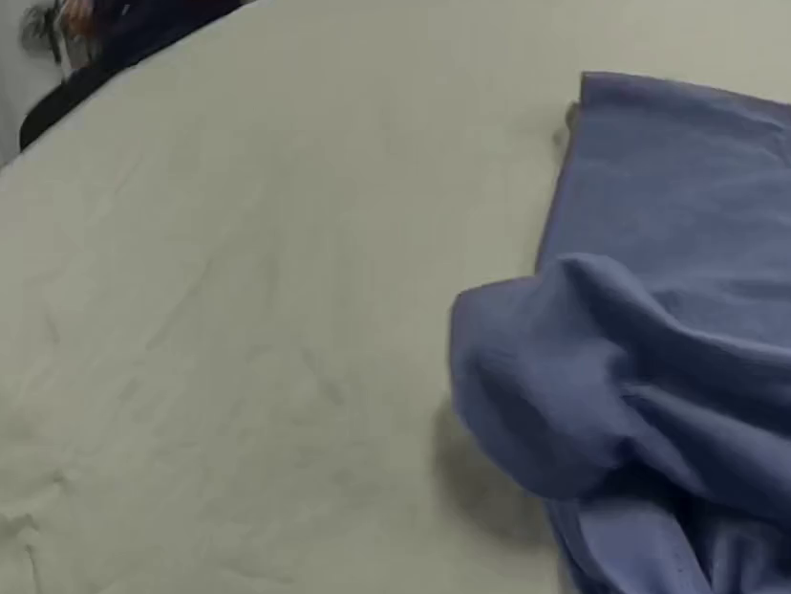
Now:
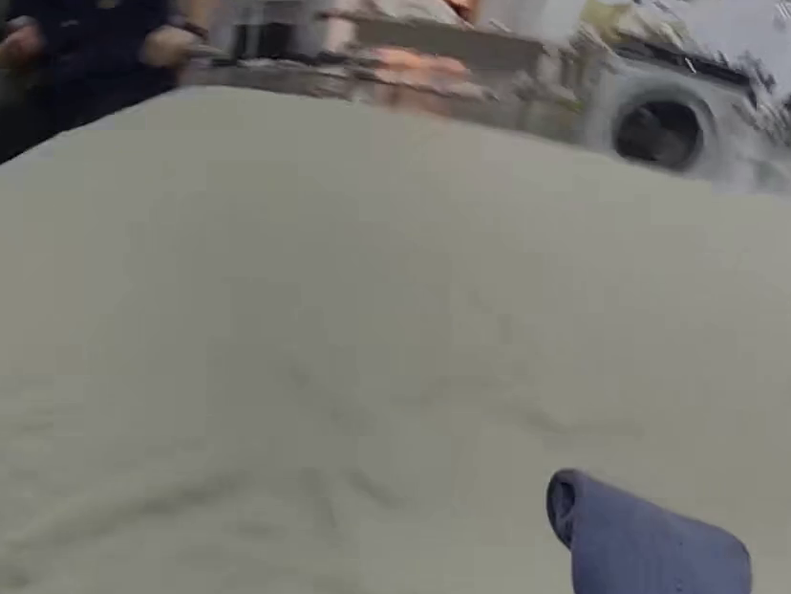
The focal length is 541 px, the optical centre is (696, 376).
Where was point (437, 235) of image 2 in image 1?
[654, 66]
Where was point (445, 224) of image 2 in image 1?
[660, 53]
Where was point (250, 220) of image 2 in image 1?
[352, 85]
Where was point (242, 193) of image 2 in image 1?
[339, 60]
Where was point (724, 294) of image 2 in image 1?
out of view
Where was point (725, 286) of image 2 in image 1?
out of view
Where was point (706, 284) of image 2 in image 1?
out of view
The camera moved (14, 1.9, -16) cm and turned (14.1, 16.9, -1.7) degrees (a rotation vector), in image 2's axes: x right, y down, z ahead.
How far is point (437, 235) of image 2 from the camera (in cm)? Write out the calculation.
Same point in image 1: (654, 66)
Lens distortion: too large to triangulate
Estimated depth: about 48.3 cm
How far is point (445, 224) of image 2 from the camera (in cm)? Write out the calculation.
Same point in image 1: (660, 53)
Lens distortion: too large to triangulate
Estimated depth: about 51.0 cm
